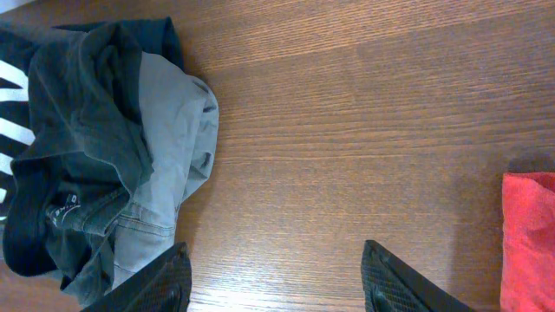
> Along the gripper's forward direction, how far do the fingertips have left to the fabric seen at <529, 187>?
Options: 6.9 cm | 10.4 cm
10.4 cm
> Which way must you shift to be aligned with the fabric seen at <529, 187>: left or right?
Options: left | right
right
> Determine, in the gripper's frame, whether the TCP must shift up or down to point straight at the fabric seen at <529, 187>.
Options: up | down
down
